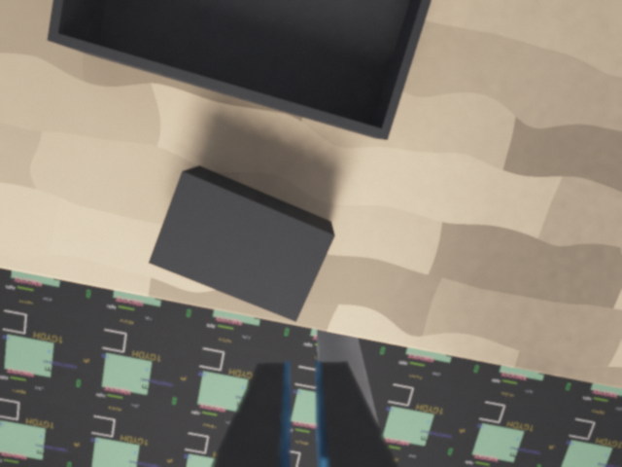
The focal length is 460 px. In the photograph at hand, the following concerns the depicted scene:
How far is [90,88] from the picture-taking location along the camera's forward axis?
0.295 m

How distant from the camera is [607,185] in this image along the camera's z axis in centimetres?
31.1

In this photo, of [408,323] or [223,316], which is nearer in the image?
[408,323]

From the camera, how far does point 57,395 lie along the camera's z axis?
126.7cm

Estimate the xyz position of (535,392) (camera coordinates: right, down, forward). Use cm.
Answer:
(62.1, 43.8, 127.4)

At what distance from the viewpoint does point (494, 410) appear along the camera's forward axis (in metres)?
1.285

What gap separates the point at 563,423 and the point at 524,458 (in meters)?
0.149

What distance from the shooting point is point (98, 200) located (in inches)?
12.25

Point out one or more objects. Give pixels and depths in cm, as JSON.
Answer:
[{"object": "block", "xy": [242, 242], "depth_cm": 27.3}]

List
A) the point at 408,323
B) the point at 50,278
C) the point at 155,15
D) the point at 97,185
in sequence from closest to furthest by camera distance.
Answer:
the point at 155,15, the point at 97,185, the point at 408,323, the point at 50,278

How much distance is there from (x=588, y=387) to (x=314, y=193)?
1307 mm

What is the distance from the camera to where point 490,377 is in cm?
126.3

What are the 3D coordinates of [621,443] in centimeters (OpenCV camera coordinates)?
(88.1, 59.4, 131.1)

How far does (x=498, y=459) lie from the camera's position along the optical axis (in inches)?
51.97

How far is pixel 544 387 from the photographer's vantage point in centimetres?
127.1

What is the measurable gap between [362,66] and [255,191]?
0.104 m

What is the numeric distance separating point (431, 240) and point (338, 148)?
0.090 m
